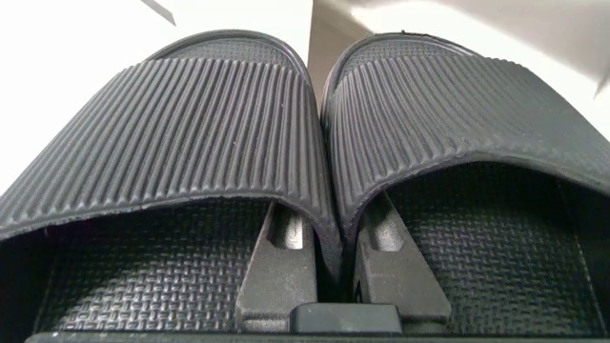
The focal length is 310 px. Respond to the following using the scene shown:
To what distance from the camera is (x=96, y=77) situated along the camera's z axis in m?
1.023

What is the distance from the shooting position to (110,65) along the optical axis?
1.051 meters

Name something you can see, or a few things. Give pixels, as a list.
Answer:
- black slippers (219, 124)
